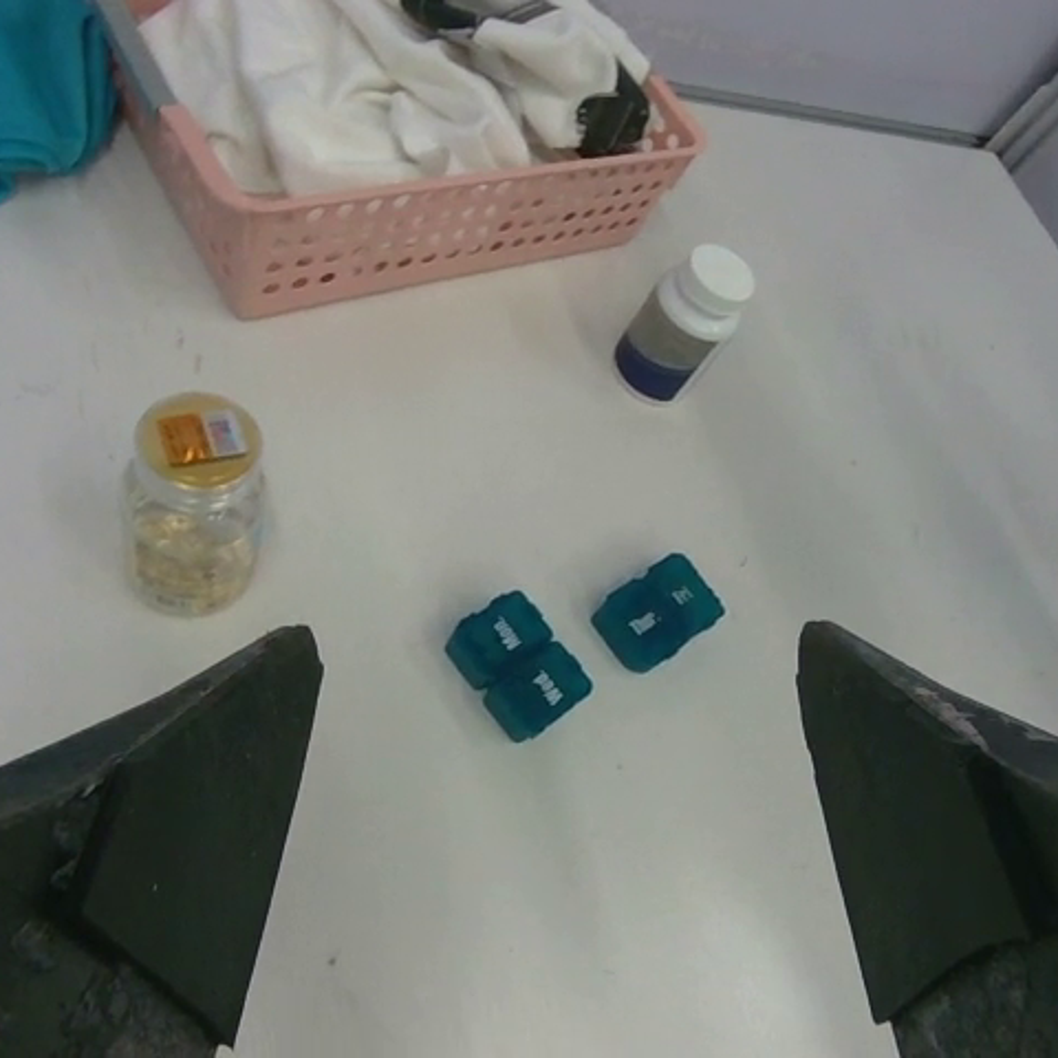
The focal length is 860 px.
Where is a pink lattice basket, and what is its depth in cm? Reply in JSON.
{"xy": [281, 254], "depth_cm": 39.2}
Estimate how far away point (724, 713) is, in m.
0.424
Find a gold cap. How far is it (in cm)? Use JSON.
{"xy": [197, 439], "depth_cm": 28.3}
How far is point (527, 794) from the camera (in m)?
0.367
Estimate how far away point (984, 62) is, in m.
0.803
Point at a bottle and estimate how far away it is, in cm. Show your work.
Position in the image: (688, 318)
Edges: (629, 385), (738, 258)
Apparent size = √((738 - 629)² + (385 - 258)²) = 167 px
Physical size ≈ 9.1 cm
Distance from the camera = focal length × physical size / apparent size = 860 × 9.1 / 167 = 46.9 cm
